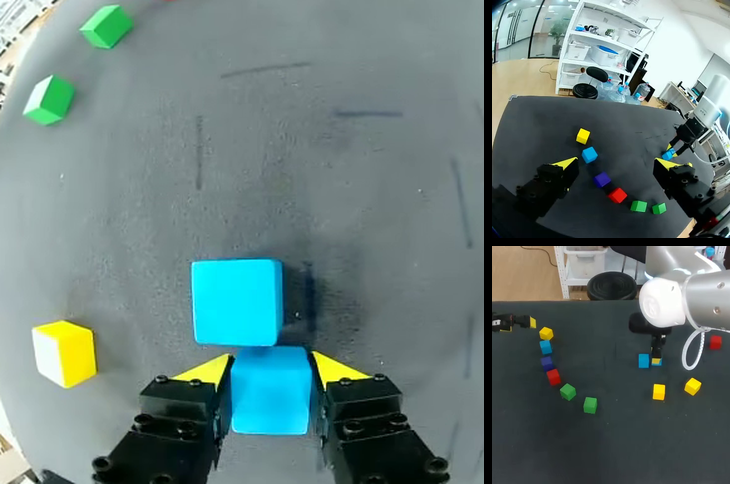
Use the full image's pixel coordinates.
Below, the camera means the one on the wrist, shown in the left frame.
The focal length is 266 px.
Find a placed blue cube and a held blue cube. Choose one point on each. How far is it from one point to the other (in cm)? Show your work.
Placed blue cube: pixel (237, 301), depth ≈ 8.8 cm
Held blue cube: pixel (271, 393), depth ≈ 8.5 cm
Offset across the image ≈ 3.5 cm
Depth offset = 8.8 − 8.5 = 0.3 cm
Straight-line distance = √(offset across the image² + depth offset²) = √(3.5² + 0.3²) = 3.5 cm
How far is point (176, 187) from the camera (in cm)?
12.1
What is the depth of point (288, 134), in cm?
11.6
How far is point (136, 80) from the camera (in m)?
0.126
